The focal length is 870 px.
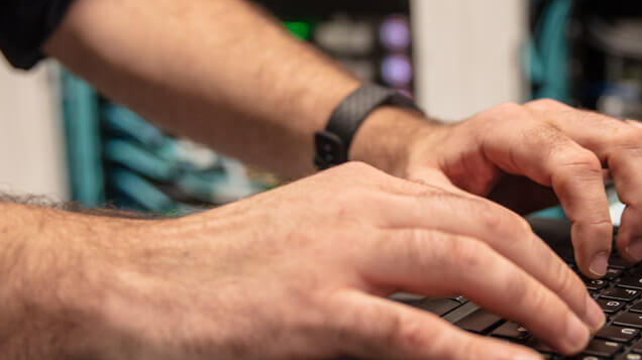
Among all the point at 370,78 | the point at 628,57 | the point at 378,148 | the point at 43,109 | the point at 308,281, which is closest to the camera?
the point at 308,281

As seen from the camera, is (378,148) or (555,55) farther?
(555,55)

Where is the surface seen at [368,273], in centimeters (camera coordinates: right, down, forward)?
(2, 5, 43)

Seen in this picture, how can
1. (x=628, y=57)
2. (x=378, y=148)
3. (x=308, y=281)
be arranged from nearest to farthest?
(x=308, y=281) → (x=378, y=148) → (x=628, y=57)

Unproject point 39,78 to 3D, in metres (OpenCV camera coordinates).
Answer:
(-0.55, -0.20, 1.76)

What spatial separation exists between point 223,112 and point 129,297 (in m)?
0.44

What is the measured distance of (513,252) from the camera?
1.44 feet

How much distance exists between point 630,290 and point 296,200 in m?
0.21

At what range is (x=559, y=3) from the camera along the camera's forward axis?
1222 mm

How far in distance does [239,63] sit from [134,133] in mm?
892

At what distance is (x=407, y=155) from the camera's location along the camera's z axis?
722mm

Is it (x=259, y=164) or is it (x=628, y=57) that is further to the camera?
(x=628, y=57)

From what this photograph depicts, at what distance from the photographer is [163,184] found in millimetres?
1698

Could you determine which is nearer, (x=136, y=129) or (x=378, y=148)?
(x=378, y=148)

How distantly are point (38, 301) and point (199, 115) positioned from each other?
45 centimetres

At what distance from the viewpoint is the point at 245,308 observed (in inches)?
16.9

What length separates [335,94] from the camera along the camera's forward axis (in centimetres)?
83

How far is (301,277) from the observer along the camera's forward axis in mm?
427

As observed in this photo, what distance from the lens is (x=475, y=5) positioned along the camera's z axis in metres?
1.24

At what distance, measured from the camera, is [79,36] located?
36.3 inches

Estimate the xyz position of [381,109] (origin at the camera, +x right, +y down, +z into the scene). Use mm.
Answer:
(55, -65, 799)

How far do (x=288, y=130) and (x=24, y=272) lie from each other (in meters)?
0.40

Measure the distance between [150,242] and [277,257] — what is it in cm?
8
